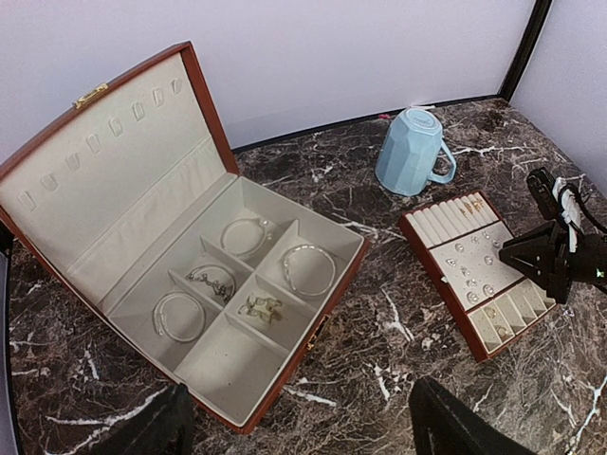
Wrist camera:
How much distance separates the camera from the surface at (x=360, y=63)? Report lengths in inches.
19.7 inches

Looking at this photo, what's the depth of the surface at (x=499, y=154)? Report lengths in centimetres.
53.7 centimetres

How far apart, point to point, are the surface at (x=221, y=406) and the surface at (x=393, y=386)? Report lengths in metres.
0.177 metres

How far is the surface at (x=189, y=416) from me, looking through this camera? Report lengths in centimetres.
8.9 centimetres

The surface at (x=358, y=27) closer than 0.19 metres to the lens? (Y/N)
N

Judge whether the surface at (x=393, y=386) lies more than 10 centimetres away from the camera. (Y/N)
Y

